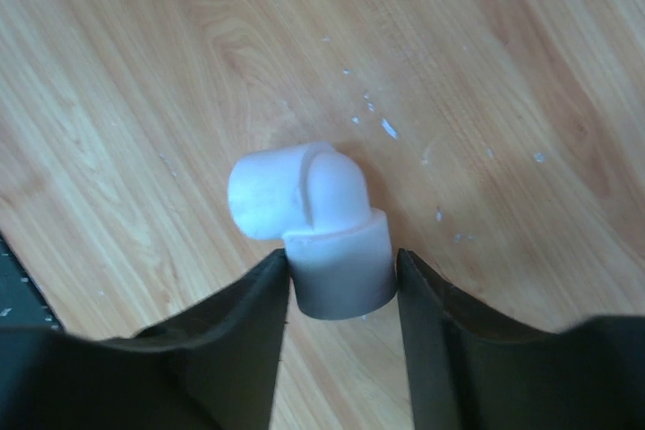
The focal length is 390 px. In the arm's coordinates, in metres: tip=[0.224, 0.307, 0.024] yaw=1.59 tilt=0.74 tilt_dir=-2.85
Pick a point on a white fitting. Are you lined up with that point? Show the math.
White fitting: at (298, 194)
Spot straight below the gripper: (328, 259)
Error right in the image: about -0.001 m
Error up in the image: about 0.028 m
Image right, in the arm's axes = (cos(yaw), sin(yaw)) = (cos(1.59), sin(1.59)) = (-0.019, 1.000)
Image up, in the arm's axes = (-sin(yaw), cos(yaw)) = (-1.000, -0.019)
Move = error right * image right + error up * image up = -0.001 * (-0.019, 1.000) + 0.028 * (-1.000, -0.019) = (-0.028, -0.002) m
Target = tip + move = (0.224, 0.307) + (-0.028, -0.002) = (0.196, 0.305) m
Distance to move = sqrt((-0.028)^2 + (-0.002)^2) = 0.028 m
Lined up (within 0.02 m)? 0.028 >= 0.02, so no
